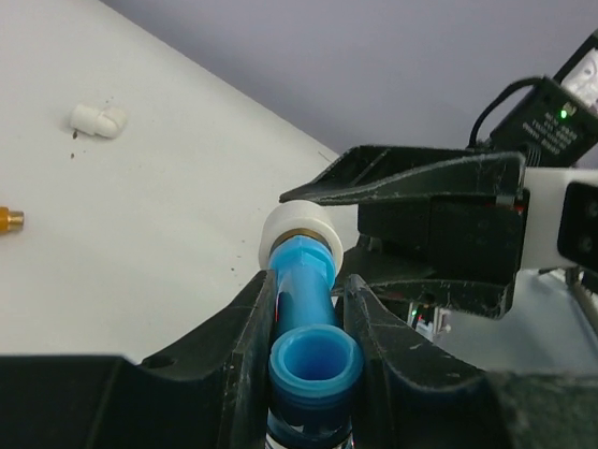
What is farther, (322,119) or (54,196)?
(322,119)

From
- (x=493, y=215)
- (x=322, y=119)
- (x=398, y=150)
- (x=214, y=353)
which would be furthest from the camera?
(x=322, y=119)

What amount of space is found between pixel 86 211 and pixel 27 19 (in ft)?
1.30

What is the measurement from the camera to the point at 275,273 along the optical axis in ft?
0.48

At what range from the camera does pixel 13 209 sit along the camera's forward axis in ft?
1.51

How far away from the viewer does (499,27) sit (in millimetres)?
663

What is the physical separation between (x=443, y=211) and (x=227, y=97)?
0.62m

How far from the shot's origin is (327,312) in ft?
0.40

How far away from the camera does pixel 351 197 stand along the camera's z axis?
21.2 cm

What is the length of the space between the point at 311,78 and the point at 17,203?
1.794 feet

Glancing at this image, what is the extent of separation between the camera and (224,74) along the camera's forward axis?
866 millimetres

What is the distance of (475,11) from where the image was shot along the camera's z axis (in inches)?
26.01

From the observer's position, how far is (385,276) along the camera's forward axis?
23.2 cm

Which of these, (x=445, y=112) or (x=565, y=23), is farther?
(x=445, y=112)

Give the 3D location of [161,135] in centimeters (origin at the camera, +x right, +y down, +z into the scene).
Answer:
(-20.8, -13.4, 63.8)

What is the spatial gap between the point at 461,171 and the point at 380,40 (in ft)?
1.96

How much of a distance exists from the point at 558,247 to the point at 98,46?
2.459 ft

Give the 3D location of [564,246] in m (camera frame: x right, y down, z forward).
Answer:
(0.141, 0.012, 0.219)

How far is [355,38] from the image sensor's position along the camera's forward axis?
742mm

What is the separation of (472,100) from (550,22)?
158 millimetres

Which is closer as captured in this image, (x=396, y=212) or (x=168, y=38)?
(x=396, y=212)

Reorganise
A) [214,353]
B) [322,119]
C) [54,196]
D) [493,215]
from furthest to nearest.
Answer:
[322,119] > [54,196] > [493,215] > [214,353]

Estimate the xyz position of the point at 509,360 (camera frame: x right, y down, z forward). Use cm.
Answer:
(33.7, 21.8, 65.8)
